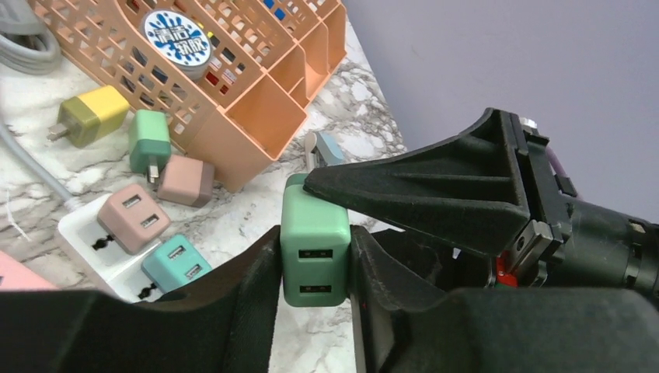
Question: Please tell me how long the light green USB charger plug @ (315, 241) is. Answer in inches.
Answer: approximately 1.7 inches

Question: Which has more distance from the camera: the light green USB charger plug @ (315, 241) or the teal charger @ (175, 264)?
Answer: the teal charger

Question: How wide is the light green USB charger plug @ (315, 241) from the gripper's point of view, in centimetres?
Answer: approximately 2.6 centimetres

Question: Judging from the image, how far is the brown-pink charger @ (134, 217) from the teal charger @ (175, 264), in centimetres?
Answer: approximately 4.2 centimetres

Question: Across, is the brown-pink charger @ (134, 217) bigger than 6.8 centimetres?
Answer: no

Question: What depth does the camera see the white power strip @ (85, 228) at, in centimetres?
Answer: approximately 24.7 centimetres

